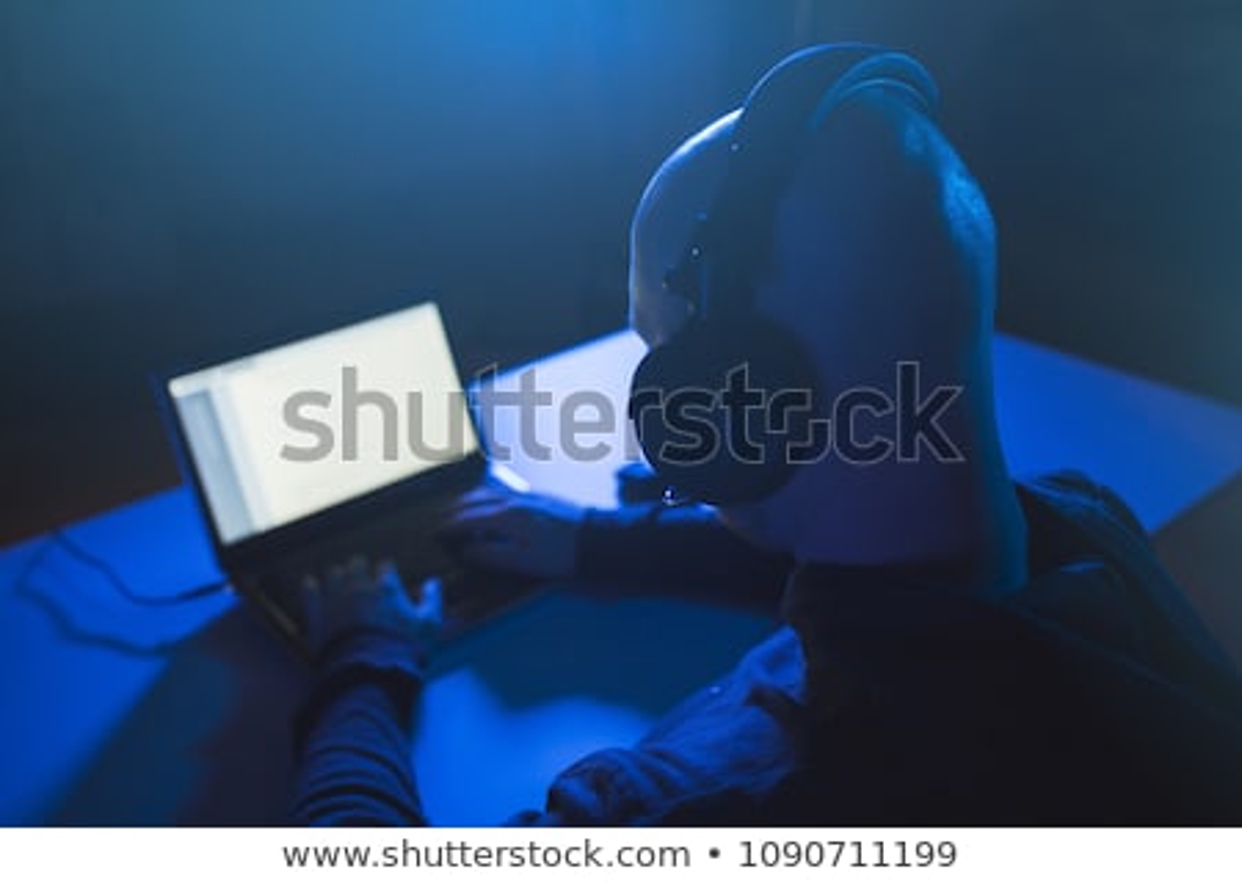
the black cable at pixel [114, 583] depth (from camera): 1.50 m
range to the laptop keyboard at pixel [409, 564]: 1.53 m
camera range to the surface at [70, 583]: 1.50 m
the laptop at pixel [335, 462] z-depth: 1.58 m
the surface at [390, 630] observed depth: 1.39 m
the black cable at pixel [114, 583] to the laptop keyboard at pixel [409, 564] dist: 0.27 m
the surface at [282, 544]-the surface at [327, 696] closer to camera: the surface at [327, 696]
